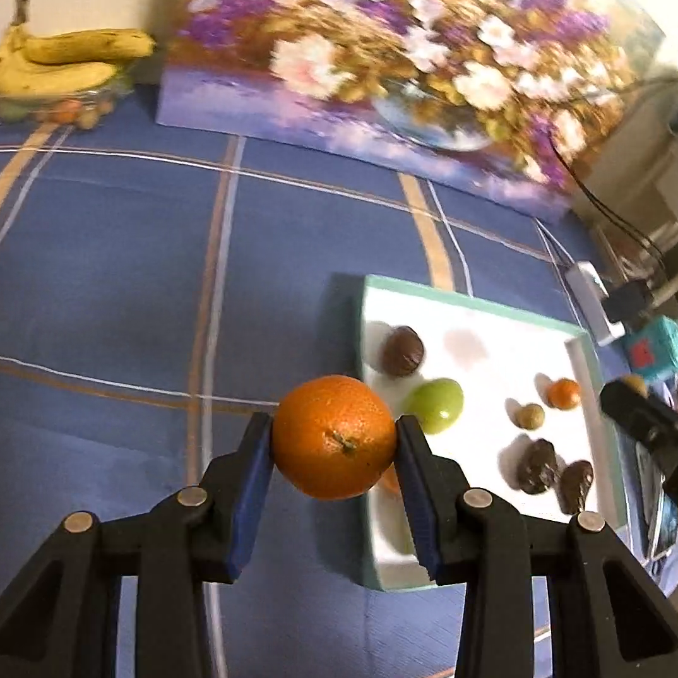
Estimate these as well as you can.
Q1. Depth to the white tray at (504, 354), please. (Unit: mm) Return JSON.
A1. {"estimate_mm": 347}

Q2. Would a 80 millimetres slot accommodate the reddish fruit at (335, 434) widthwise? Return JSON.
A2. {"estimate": true}

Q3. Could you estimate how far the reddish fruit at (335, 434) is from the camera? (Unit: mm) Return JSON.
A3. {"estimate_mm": 97}

